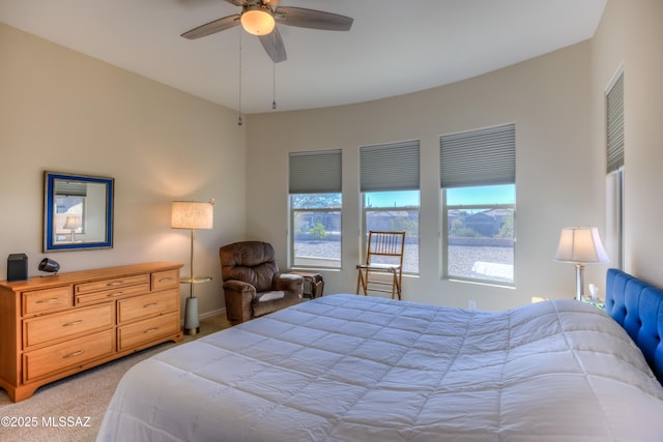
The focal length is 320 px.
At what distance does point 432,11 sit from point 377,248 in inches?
107

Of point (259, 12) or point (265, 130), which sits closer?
point (259, 12)

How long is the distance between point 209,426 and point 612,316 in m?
2.15

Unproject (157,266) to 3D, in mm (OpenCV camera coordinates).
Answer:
(-1802, 473, 3328)

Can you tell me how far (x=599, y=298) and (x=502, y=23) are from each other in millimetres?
2406

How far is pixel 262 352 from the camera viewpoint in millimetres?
1565

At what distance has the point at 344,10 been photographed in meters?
2.43

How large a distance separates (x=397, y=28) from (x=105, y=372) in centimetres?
383

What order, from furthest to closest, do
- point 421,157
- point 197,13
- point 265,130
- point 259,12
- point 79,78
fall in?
point 265,130 → point 421,157 → point 79,78 → point 197,13 → point 259,12

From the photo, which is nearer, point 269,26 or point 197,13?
point 269,26

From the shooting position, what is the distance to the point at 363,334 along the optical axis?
182 cm

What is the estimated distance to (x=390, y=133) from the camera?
4.16 meters

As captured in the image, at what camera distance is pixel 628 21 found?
6.25ft

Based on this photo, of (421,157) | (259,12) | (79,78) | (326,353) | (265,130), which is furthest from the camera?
(265,130)

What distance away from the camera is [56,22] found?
2.58 metres

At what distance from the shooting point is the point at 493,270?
11.9 feet

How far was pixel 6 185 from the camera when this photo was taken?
263cm

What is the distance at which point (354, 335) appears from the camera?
5.93 ft

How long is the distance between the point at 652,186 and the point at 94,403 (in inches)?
145

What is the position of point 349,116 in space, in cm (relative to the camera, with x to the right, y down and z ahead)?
(25, -144, 440)

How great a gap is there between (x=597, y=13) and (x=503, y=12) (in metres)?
0.73

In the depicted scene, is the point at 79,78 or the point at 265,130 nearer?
the point at 79,78

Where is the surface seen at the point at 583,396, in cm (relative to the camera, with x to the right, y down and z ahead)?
(71, 50, 90)
